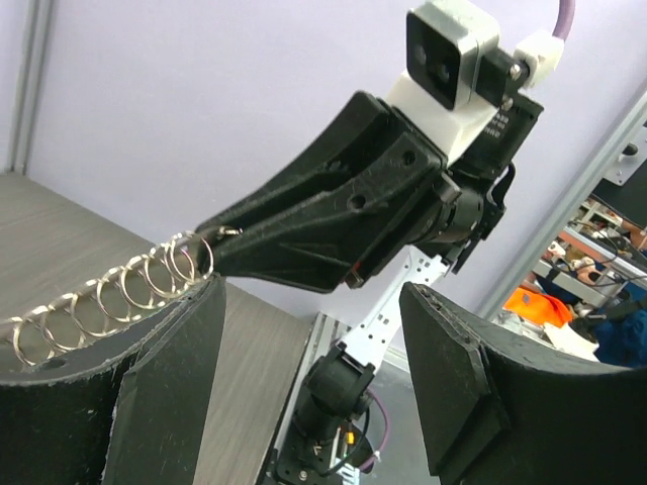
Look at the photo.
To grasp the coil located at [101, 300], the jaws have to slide left.
